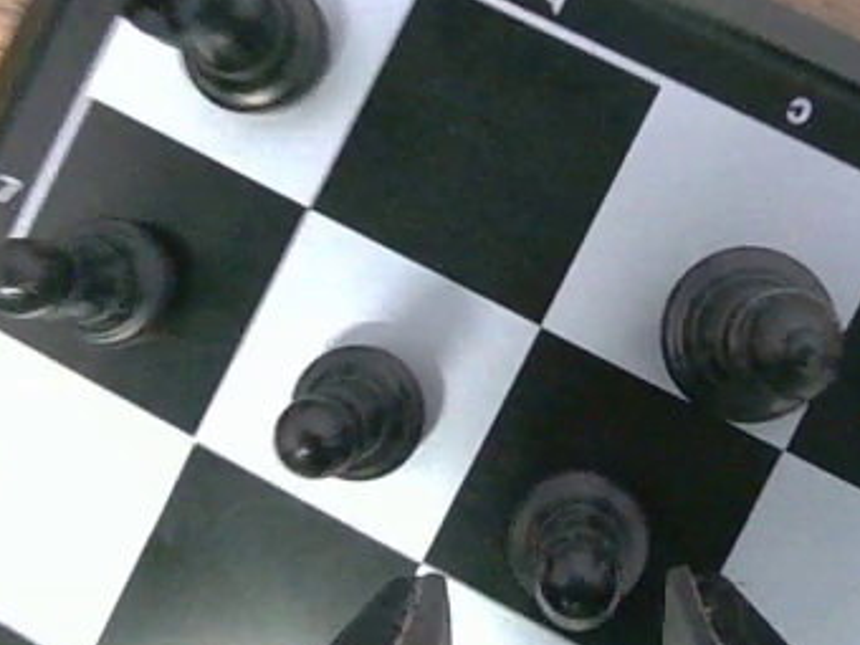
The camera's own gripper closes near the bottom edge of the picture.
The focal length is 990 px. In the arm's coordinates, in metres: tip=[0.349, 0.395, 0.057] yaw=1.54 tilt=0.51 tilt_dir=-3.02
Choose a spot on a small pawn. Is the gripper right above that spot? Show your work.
Small pawn: at (575, 547)
Going straight down, the gripper lands at: (555, 634)
Offset right in the picture ≈ 0.002 m
Offset up in the picture ≈ 0.008 m
Picture right, in the arm's axes = (cos(yaw), sin(yaw)) = (cos(1.54), sin(1.54)) = (0.031, 1.000)
Picture up, in the arm's axes = (-sin(yaw), cos(yaw)) = (-1.000, 0.031)
Move = offset right × picture right + offset up × picture up = 0.002 × (0.031, 1.000) + 0.008 × (-1.000, 0.031) = (-0.008, 0.002) m
New position = tip + move = (0.349, 0.395) + (-0.008, 0.002) = (0.341, 0.397) m
Distance to move = √((-0.008)² + 0.002²) = 0.008 m
Lined up (within 0.02 m)? 0.008 < 0.02, so yes
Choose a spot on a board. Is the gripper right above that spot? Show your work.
Board: at (471, 137)
Going straight down, the gripper lands at: (555, 634)
Offset right in the picture ≈ -0.012 m
Offset up in the picture ≈ 0.052 m
Picture right, in the arm's axes = (cos(yaw), sin(yaw)) = (cos(1.54), sin(1.54)) = (0.031, 1.000)
Picture up, in the arm's axes = (-sin(yaw), cos(yaw)) = (-1.000, 0.031)
Move = offset right × picture right + offset up × picture up = -0.012 × (0.031, 1.000) + 0.052 × (-1.000, 0.031) = (-0.052, -0.010) m
New position = tip + move = (0.349, 0.395) + (-0.052, -0.010) = (0.297, 0.385) m
Distance to move = √((-0.052)² + (-0.010)²) = 0.053 m
Lined up (within 0.02 m)? 0.053 ≥ 0.02, so no
